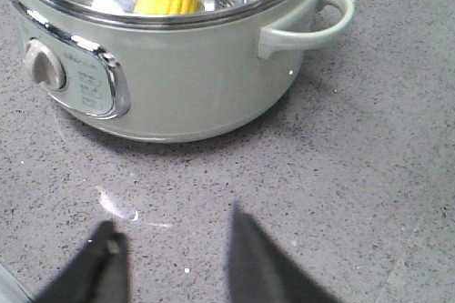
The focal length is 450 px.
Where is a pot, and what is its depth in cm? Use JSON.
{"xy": [145, 74], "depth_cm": 29.7}
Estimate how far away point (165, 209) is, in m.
0.34
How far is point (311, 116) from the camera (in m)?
0.40
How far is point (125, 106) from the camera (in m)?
0.32
